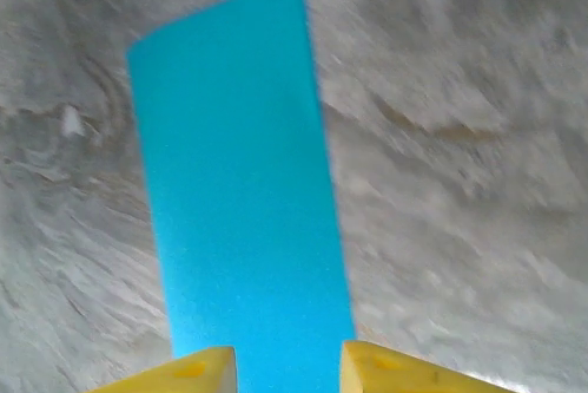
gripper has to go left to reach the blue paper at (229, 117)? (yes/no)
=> Yes.
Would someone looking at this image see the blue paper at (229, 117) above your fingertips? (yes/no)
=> Yes.
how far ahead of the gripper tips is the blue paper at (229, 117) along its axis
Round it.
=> It's 11cm.
